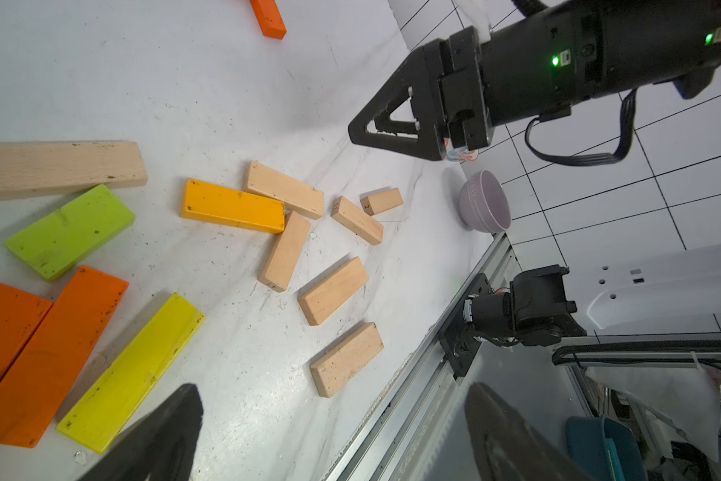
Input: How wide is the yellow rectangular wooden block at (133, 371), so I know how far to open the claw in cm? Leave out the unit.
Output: 3
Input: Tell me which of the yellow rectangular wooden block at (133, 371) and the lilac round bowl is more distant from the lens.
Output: lilac round bowl
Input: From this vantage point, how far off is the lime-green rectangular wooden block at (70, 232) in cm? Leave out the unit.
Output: 18
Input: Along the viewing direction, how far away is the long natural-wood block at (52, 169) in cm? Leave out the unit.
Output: 18
